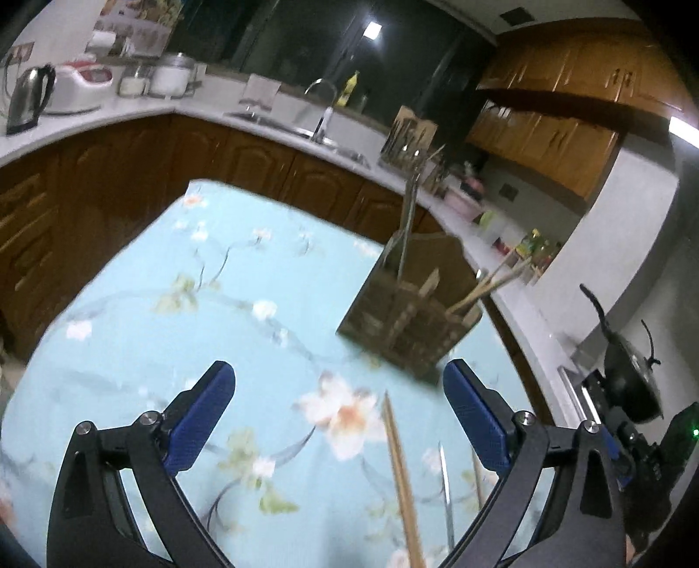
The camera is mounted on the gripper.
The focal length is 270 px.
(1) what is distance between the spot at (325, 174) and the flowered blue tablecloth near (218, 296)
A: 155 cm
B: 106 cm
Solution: B
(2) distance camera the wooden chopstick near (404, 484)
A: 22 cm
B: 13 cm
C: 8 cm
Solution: A
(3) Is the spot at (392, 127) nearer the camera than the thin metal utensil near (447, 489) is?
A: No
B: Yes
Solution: A
